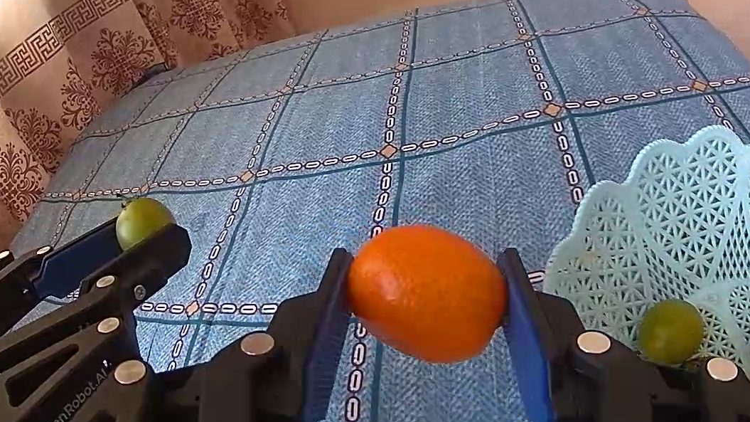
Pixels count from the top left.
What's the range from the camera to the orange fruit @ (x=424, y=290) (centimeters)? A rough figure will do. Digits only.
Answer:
10
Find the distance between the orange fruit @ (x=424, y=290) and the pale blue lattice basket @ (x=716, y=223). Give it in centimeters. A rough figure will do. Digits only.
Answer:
18
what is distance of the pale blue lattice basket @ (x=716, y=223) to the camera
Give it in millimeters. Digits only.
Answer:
187
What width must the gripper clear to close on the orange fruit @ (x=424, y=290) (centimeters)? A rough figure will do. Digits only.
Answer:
4
